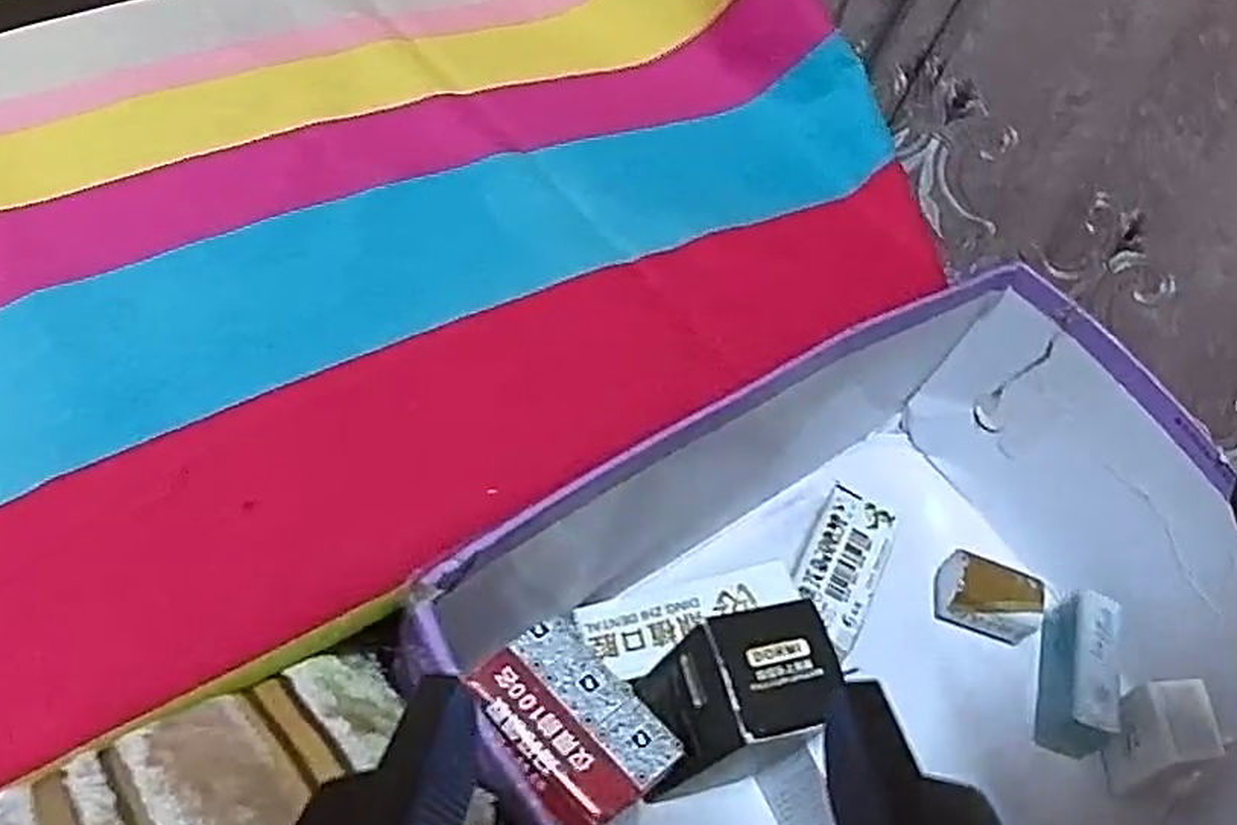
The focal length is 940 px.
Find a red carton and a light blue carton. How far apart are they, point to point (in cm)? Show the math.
Red carton: pixel (573, 733), depth ≈ 25.6 cm
Light blue carton: pixel (1082, 672), depth ≈ 37.1 cm
Difference in the image plane ≈ 21.0 cm
Depth difference = 37.1 - 25.6 = 11.5 cm
Straight-line distance = √(difference in the image plane² + depth difference²) = √(21.0² + 11.5²) = 23.9 cm
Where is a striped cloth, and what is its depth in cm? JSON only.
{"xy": [110, 40], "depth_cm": 30.0}
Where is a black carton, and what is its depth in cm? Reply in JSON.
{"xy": [763, 687], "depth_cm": 25.3}
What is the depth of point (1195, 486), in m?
0.361
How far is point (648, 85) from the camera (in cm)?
38.3
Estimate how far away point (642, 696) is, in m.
0.294
